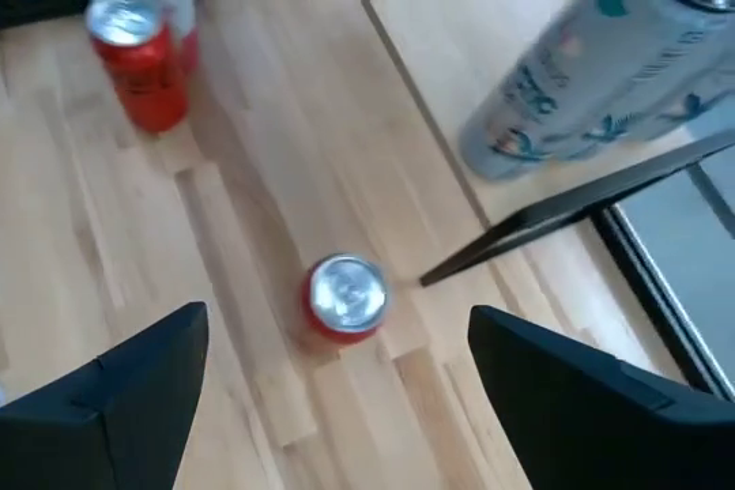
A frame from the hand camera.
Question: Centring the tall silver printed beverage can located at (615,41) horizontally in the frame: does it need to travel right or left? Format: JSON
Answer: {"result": "left"}

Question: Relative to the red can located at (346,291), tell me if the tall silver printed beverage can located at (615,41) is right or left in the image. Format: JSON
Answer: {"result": "right"}

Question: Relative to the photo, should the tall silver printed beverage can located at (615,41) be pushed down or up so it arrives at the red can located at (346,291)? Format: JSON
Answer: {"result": "down"}

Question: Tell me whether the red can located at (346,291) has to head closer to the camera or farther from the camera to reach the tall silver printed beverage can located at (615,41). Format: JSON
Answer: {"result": "closer"}

